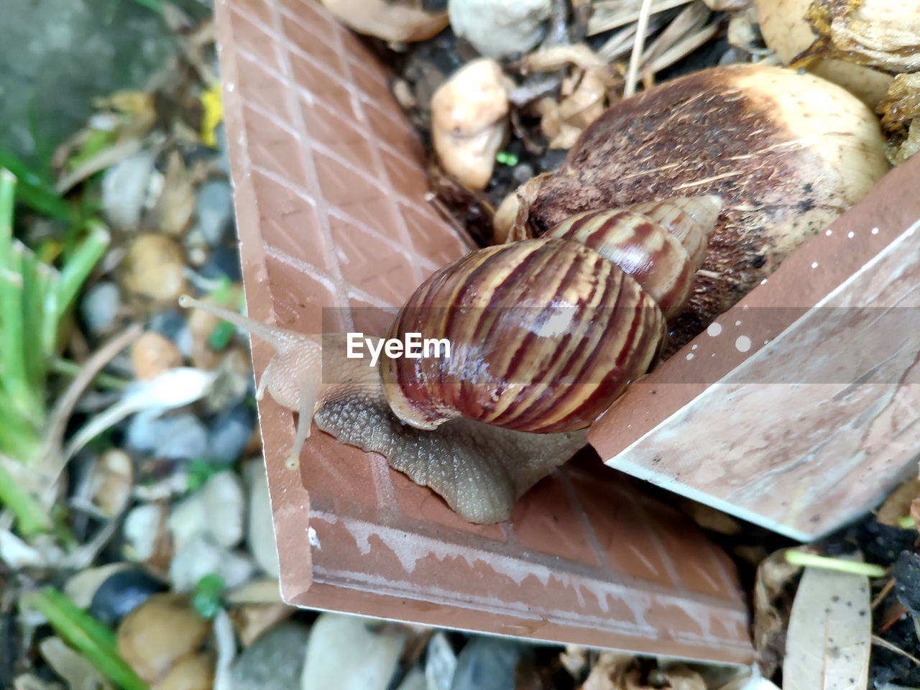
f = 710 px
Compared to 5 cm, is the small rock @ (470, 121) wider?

no

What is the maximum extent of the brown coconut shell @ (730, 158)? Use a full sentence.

In real life, the brown coconut shell @ (730, 158) is about 7 cm long.

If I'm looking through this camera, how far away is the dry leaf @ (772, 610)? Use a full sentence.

From where the picture was taken, the dry leaf @ (772, 610) is about 17 cm away.

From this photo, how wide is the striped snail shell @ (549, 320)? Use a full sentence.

The striped snail shell @ (549, 320) has a width of 3 cm.

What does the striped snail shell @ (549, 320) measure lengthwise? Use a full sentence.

From one end to the other, the striped snail shell @ (549, 320) is roughly 7 cm.

